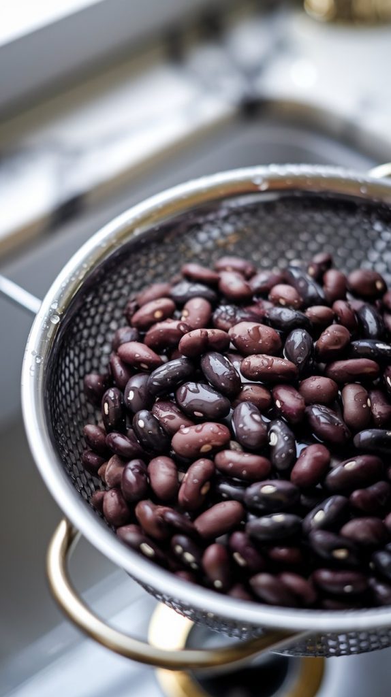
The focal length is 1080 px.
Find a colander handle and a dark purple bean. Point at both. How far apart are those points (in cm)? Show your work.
Colander handle: at (134, 644), depth ≈ 25.5 cm
Dark purple bean: at (355, 473), depth ≈ 27.6 cm
Difference in the image plane ≈ 6.6 cm
Depth difference = 27.6 − 25.5 = 2.1 cm
Total distance = √(difference in the image plane² + depth difference²) = √(6.6² + 2.1²) = 6.9 cm
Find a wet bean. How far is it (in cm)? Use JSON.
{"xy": [200, 439], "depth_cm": 28.3}
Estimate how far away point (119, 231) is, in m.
0.32
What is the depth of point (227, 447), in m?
0.29
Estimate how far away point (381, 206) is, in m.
0.33
